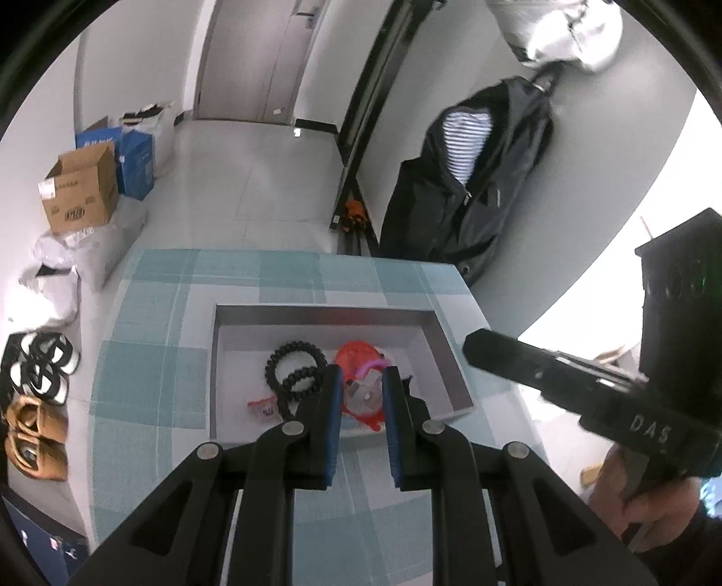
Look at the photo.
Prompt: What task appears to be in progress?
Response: Picking up small items from a tray

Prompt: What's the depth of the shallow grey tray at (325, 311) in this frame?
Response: 20.7 cm

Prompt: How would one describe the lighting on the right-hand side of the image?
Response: The right-hand side is very bright, with some areas appearing overexposed.

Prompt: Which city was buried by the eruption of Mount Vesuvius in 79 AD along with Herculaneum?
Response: The Roman city of Pompeii was buried along with Herculaneum.

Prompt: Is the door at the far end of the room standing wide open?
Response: No, the door at the far end is closed.

